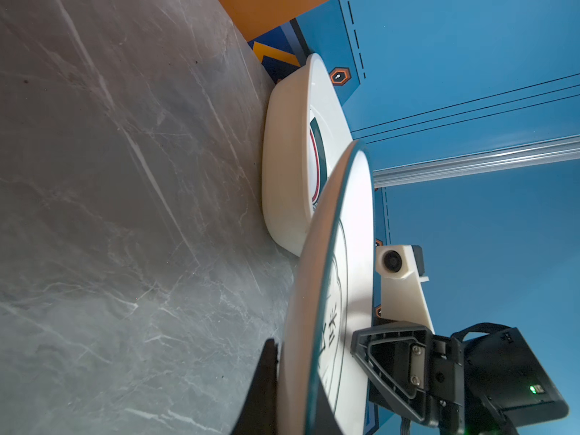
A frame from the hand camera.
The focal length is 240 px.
Measured from the camera, the spot at pixel (202, 315) is 249 millimetres away.
The spot at pixel (503, 186) appears at a camera distance of 713 millimetres.
The range from the camera to the spot at pixel (355, 111) is 563 millimetres.
From the camera's viewpoint, the farther of the spot at pixel (108, 386) and the spot at pixel (456, 161) is the spot at pixel (456, 161).
The estimated distance from the spot at pixel (355, 111) to the spot at pixel (506, 72) is 277 millimetres.
Of the spot at pixel (506, 72) and the spot at pixel (128, 120), the camera is farther from the spot at pixel (506, 72).
